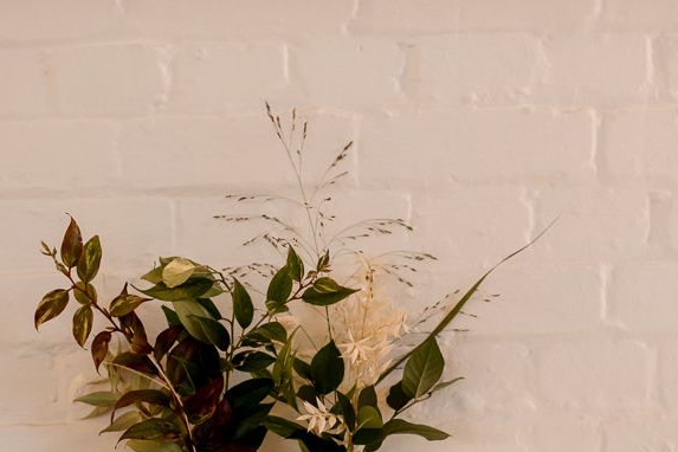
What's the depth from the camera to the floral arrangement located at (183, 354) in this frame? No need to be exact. ~148cm.
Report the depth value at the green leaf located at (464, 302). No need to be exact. ~148cm.
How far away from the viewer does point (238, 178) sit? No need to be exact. ~154cm.
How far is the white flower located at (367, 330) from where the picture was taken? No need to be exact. ~145cm.
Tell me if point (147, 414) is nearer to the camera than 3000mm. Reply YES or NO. YES.
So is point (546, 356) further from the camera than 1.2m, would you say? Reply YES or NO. YES.
